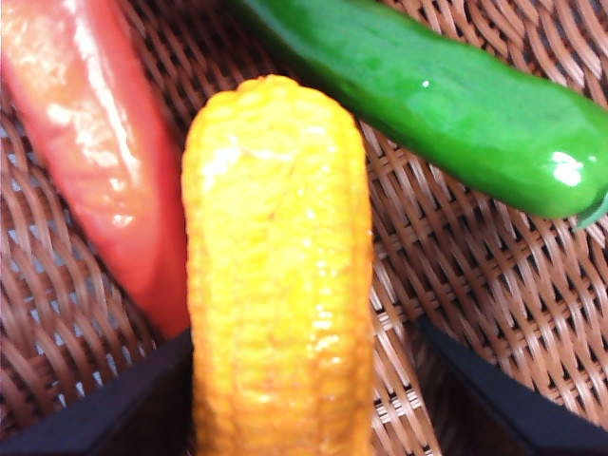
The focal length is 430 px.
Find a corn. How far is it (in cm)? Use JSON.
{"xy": [279, 275], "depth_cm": 9.2}
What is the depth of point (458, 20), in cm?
14.7
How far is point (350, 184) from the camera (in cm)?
9.7
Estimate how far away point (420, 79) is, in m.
0.11
